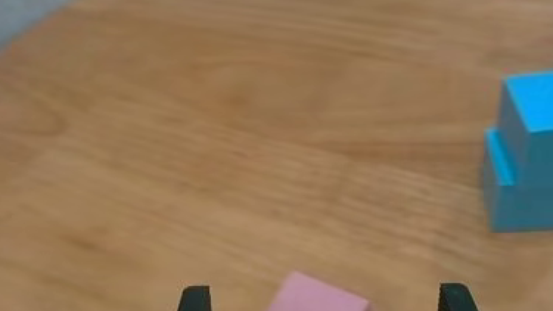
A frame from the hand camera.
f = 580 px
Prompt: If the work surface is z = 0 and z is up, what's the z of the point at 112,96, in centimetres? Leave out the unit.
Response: 0.0

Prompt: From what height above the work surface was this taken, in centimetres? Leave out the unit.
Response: 20.3

